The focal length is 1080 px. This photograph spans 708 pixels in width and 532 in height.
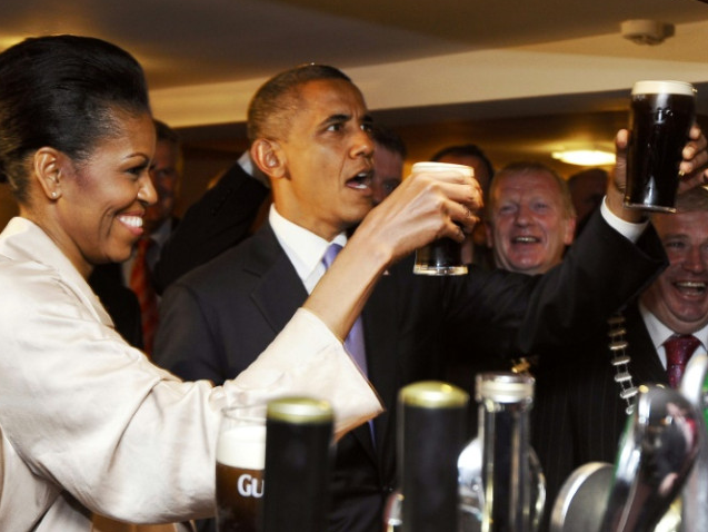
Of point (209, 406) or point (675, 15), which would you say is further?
point (675, 15)

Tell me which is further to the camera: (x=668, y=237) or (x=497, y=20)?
(x=497, y=20)

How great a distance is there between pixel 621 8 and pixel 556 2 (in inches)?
11.2

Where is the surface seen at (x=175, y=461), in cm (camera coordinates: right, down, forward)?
(-19, 21, 117)

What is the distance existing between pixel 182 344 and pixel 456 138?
271 inches

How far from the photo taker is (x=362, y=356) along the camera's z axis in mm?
2212

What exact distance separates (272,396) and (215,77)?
609cm

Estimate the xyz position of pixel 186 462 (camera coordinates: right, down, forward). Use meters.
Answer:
(-0.18, 0.21, 1.17)

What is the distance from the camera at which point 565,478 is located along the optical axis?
2283 millimetres

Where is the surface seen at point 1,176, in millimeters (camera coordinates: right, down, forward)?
(-511, -130, 1564)

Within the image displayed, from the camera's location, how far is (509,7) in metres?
4.79

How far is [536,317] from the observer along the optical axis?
212cm

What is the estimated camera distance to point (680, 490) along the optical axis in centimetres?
76

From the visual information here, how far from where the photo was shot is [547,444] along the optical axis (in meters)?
2.36

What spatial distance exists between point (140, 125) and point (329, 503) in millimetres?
977

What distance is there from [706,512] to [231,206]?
275 cm

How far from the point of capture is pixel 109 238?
5.04 ft

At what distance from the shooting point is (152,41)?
5.90 meters

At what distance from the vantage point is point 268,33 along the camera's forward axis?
220 inches

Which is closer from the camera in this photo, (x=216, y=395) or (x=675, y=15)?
(x=216, y=395)

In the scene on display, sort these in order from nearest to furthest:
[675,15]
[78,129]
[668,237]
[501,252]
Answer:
[78,129] < [668,237] < [501,252] < [675,15]

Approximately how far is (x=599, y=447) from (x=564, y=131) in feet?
19.0

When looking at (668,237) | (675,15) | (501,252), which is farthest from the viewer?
(675,15)
